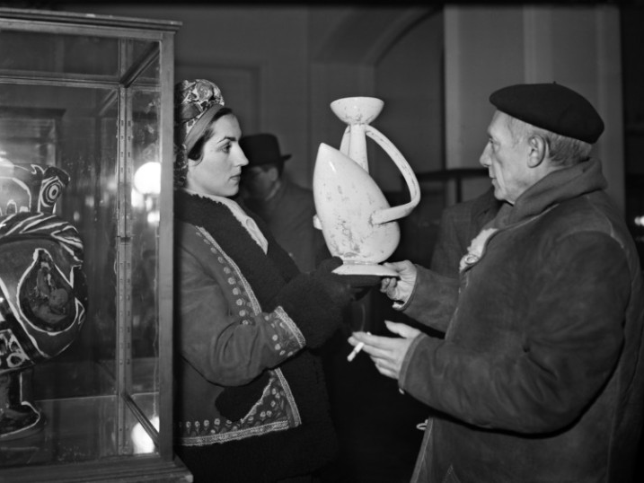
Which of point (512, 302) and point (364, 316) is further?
point (364, 316)

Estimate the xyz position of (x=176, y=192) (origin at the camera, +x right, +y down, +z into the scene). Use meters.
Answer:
(-0.33, -0.11, 1.57)

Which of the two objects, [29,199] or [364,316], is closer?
[29,199]

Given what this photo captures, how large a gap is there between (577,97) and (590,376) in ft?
1.74

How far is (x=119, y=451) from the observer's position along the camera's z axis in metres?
1.27

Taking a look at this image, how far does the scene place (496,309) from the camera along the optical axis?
4.34 feet

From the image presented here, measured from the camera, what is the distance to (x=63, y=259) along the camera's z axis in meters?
1.45

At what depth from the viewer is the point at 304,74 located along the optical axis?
663 cm

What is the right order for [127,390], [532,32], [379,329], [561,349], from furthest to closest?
1. [379,329]
2. [532,32]
3. [127,390]
4. [561,349]

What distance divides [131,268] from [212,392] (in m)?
0.32

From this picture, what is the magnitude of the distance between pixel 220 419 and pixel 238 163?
1.84 ft

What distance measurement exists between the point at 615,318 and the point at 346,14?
527cm

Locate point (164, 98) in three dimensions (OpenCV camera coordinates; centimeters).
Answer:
(-27, -25, 122)

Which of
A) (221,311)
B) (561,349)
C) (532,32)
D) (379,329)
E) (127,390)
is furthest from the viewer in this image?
(379,329)

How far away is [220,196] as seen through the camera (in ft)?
5.29

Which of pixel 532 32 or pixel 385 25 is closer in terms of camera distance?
pixel 532 32

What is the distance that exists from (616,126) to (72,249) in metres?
3.67

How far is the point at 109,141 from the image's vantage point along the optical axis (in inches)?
65.1

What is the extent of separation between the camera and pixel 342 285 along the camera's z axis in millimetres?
1423

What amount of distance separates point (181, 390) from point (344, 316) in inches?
14.8

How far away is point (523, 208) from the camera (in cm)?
135

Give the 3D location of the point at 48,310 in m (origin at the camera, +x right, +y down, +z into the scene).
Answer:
(-0.55, 0.14, 1.40)

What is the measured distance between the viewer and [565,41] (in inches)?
170
